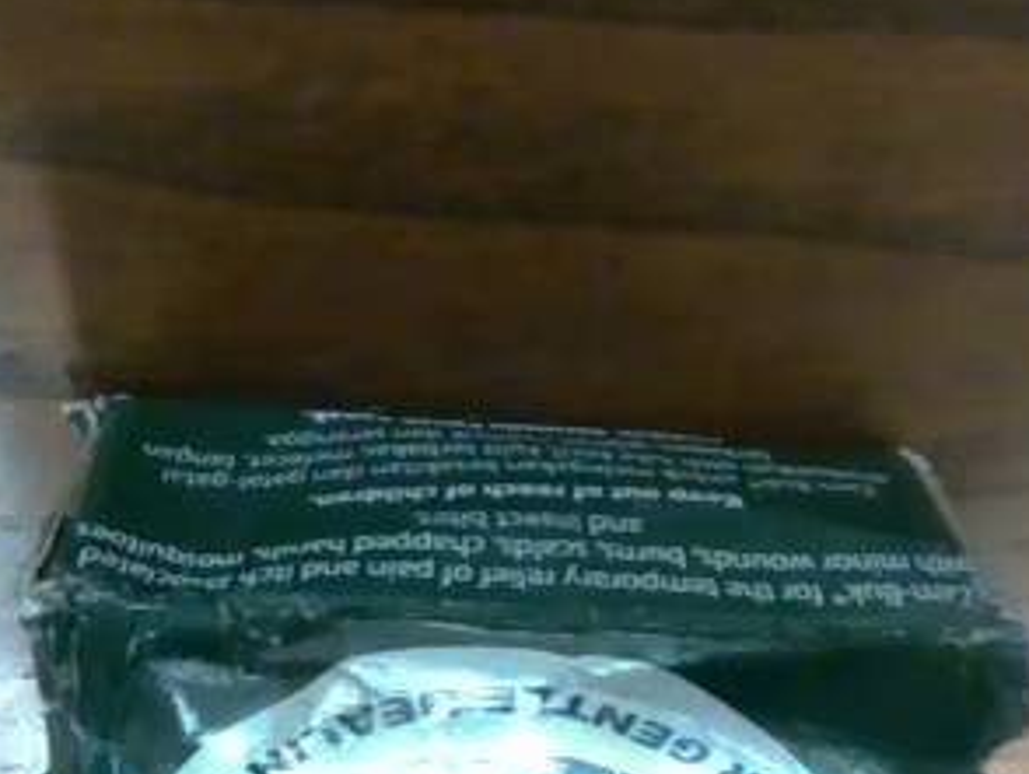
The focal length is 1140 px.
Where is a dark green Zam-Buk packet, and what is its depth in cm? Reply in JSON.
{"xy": [537, 698], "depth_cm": 6.8}
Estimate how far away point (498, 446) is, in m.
0.083
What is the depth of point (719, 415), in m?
0.087
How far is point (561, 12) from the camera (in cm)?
7.3
